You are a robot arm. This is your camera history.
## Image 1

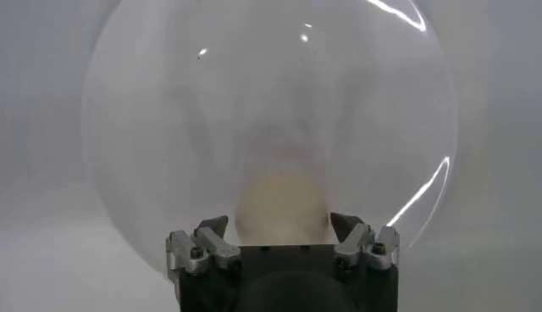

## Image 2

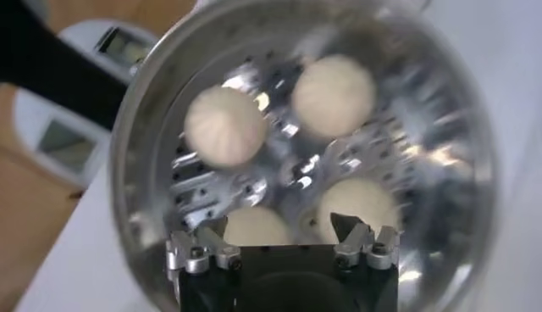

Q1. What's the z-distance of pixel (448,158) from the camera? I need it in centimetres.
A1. around 25.5 cm

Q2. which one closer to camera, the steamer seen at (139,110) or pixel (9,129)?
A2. the steamer seen at (139,110)

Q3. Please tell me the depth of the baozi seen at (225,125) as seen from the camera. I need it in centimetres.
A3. around 23.3 cm

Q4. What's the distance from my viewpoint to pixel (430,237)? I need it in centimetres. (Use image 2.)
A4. around 25.4 cm

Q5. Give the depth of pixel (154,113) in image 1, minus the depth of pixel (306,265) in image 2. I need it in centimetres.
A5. 10.1 cm

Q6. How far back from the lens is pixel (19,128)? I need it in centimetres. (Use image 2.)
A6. around 90.9 cm

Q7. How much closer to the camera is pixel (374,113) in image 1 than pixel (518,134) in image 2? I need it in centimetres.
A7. 21.2 cm

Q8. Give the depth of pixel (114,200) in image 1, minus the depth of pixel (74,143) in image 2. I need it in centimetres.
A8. -75.9 cm

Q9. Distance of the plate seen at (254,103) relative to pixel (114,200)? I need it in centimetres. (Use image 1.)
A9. around 14.6 cm

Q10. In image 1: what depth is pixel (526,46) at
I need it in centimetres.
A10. around 27.2 cm

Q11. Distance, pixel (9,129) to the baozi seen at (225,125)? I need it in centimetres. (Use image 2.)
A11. around 141.0 cm

